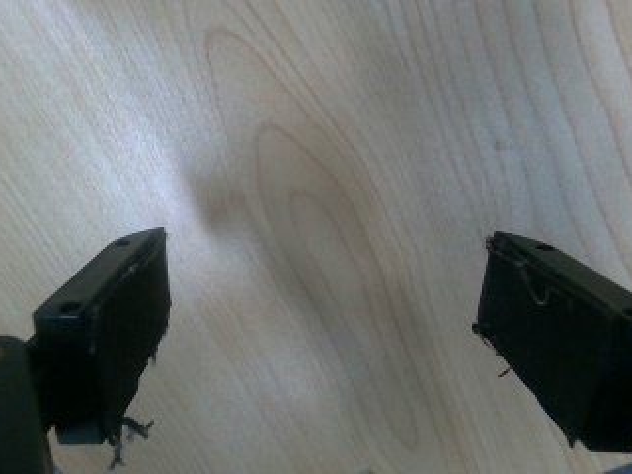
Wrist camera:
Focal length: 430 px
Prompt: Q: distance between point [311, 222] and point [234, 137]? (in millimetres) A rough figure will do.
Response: 35

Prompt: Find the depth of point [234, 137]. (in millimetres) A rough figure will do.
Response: 125

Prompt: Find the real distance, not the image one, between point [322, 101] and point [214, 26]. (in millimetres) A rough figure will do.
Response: 37

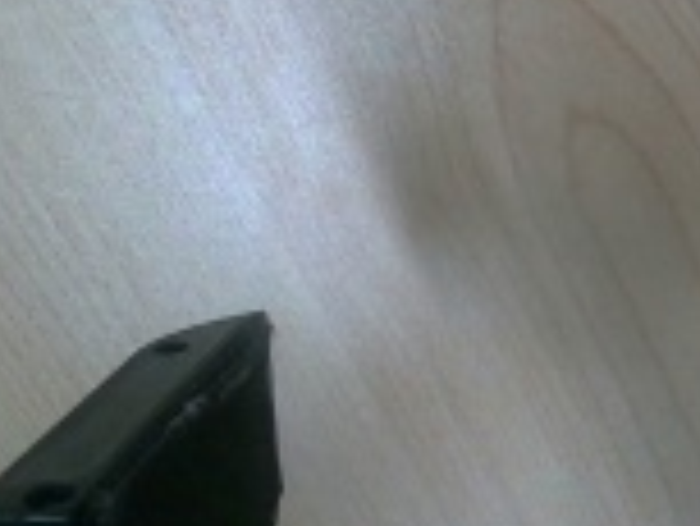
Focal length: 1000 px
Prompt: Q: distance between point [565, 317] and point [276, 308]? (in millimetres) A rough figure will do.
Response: 43

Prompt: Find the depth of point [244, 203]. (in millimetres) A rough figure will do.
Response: 149

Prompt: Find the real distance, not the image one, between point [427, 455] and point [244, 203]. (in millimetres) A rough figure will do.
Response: 47

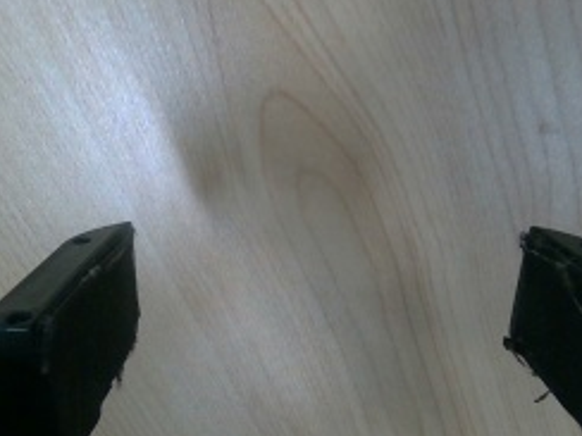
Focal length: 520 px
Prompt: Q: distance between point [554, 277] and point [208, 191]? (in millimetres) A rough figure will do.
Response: 85

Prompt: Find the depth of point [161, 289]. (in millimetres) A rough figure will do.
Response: 147

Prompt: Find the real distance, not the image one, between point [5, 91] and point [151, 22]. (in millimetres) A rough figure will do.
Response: 41

